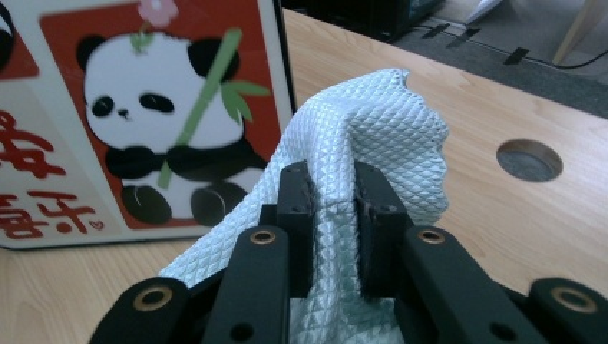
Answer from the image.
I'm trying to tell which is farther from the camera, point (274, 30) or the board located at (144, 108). The board located at (144, 108).
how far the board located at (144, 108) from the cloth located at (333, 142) 158 millimetres.
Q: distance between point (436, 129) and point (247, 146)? 140 millimetres.
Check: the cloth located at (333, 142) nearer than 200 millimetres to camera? Yes.
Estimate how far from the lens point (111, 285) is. 256 millimetres.
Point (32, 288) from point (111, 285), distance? 74 millimetres.
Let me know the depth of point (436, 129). 99 millimetres.
